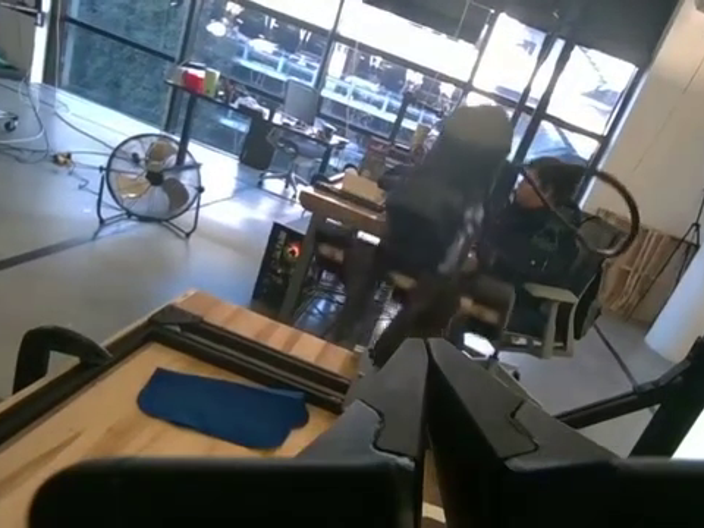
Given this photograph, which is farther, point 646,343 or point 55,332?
point 646,343

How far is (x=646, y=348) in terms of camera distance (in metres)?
4.335

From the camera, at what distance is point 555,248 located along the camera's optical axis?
1.865 metres

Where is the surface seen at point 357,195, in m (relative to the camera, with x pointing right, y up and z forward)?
(0.026, 0.299, 2.097)

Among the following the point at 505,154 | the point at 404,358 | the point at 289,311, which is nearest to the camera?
the point at 404,358

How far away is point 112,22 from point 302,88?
6.505 feet

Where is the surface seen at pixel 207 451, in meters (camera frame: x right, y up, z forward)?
(-0.166, -0.217, 0.560)

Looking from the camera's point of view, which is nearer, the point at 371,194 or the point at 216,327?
the point at 216,327

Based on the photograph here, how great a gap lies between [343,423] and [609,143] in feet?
15.888

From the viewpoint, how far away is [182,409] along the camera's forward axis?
60.3 cm

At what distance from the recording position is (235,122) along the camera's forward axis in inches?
182.02

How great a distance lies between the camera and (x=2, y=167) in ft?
11.237

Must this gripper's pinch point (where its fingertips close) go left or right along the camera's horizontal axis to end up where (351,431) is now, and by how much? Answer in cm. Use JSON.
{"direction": "left", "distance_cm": 1.9}

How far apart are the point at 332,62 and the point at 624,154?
278.9 cm

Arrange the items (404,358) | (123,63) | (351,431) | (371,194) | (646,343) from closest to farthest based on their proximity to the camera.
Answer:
(351,431) → (404,358) → (371,194) → (646,343) → (123,63)

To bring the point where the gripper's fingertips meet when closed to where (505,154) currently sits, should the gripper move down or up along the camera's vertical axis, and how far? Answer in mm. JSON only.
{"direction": "up", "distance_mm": 110}

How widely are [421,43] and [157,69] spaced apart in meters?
2.537

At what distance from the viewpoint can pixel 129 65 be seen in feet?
15.628

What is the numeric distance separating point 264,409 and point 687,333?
4603 mm

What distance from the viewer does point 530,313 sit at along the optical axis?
2183 mm

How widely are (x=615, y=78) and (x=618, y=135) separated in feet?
1.660

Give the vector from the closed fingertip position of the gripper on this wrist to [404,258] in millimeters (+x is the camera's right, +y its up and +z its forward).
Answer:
(25, 24, 283)

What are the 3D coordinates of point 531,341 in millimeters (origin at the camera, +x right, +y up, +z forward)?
(878, -376, 2253)

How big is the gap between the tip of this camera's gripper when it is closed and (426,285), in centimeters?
27.2

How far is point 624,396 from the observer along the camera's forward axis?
0.609 metres

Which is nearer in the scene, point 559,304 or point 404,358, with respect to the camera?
point 404,358

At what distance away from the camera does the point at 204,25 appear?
4.531 meters
